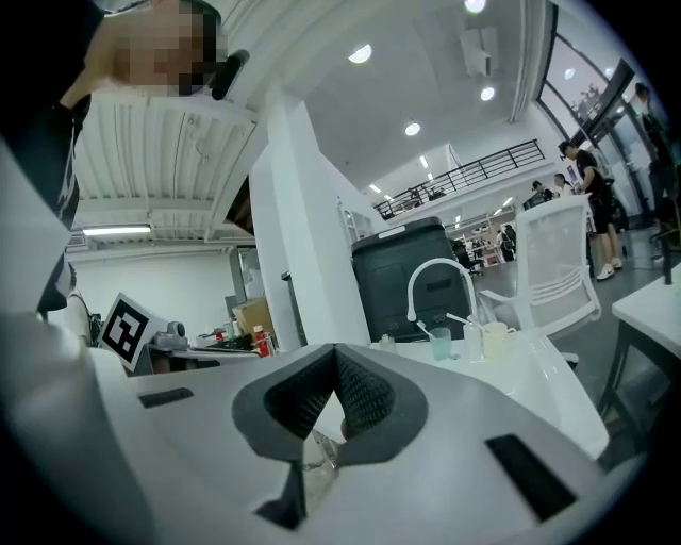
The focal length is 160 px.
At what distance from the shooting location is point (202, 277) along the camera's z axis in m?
3.02

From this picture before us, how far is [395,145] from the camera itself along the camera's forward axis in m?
4.26

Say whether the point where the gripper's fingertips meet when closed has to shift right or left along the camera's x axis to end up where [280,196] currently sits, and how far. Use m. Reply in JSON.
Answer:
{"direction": "left", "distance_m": 0.306}

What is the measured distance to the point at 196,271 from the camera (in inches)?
115.33

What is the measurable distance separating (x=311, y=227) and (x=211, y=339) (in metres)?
1.70

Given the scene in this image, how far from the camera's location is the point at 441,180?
15.415ft

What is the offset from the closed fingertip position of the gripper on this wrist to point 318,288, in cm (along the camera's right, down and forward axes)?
(-7.6, 3.9, 55.1)

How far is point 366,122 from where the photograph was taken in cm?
339.1

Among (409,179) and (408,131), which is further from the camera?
(409,179)

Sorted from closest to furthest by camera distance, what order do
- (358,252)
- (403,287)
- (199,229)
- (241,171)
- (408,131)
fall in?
1. (403,287)
2. (358,252)
3. (241,171)
4. (199,229)
5. (408,131)

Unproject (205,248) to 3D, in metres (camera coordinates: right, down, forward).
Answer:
(-3.016, -0.417, 3.014)

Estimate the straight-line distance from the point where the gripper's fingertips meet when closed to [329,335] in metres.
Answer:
0.59

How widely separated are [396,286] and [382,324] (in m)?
0.21

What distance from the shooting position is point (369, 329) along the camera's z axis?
84.6 centimetres

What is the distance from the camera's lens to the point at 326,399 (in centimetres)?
8.9

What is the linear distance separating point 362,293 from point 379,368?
31.93 inches

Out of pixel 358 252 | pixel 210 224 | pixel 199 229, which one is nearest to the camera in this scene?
pixel 358 252

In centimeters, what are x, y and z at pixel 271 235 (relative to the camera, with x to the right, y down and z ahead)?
(-68.2, -31.8, 154.8)

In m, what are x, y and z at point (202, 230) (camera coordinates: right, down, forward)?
(-2.916, -0.782, 2.781)

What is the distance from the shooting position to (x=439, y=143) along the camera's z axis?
4.14 meters

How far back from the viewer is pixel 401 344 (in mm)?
640

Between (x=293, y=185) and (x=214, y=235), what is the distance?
3.39 m

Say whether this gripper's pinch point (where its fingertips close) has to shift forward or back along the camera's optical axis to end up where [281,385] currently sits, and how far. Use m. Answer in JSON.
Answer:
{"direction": "back", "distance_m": 0.046}

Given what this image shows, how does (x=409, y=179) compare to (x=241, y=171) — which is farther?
(x=409, y=179)

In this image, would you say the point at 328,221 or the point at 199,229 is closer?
the point at 328,221

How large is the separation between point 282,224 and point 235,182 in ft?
5.44

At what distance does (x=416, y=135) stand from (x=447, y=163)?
5.242 ft
